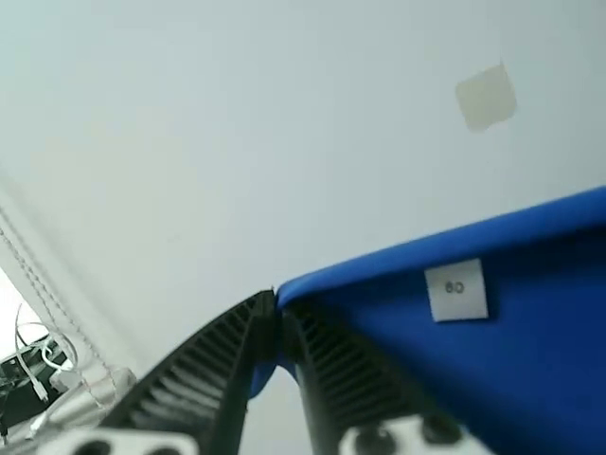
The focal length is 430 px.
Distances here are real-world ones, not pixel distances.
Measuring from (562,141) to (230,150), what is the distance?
37.1 cm

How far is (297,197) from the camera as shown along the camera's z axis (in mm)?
520

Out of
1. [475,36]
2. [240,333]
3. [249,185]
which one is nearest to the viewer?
[240,333]

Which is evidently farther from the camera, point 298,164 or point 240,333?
point 298,164

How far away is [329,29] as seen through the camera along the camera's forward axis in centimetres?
46.9

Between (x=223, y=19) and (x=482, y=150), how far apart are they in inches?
12.74

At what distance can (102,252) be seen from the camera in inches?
22.18

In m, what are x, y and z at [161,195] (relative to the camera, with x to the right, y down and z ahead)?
(-0.177, -0.041, 0.543)

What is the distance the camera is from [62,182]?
557 mm

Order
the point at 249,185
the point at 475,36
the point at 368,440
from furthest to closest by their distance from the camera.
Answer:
the point at 249,185
the point at 475,36
the point at 368,440

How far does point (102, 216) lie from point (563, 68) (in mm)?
564

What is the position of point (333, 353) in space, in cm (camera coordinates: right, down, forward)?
(0.8, 3.0, 10.3)

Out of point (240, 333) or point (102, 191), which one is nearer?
point (240, 333)

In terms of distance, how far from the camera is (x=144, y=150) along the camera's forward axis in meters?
0.532

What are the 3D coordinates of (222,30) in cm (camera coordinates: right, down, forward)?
(-8.9, -22.3, 48.5)

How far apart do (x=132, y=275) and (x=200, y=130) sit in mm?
212

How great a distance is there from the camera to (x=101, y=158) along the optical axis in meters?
0.542

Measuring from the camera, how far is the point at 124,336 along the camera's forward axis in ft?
1.940

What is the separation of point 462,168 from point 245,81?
0.267 m

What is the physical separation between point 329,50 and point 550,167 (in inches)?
10.81

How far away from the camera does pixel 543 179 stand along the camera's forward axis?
473mm

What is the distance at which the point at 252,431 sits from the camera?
1.952ft

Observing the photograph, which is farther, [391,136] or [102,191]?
[102,191]
